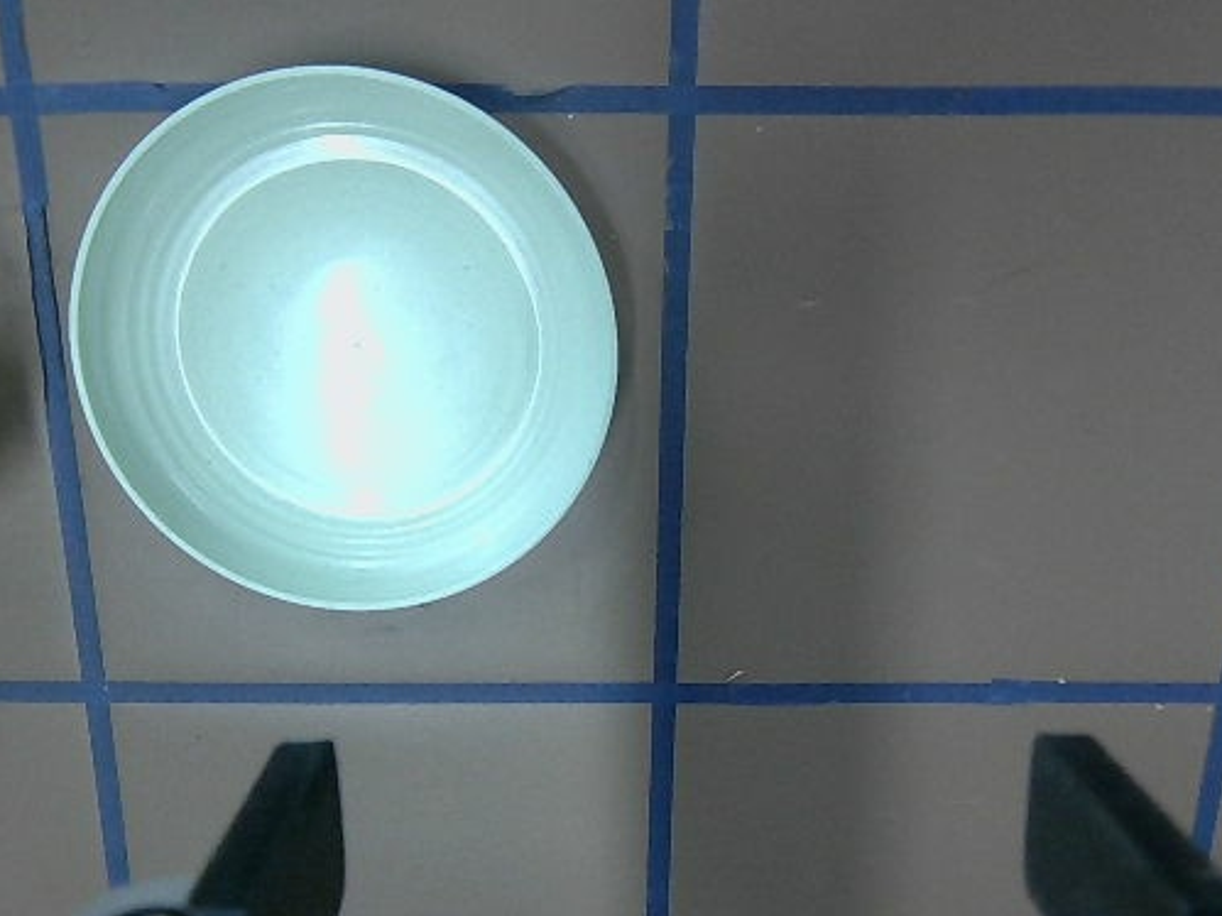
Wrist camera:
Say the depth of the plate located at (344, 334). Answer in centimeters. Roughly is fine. around 43 centimeters
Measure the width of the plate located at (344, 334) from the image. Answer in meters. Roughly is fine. around 0.20 meters
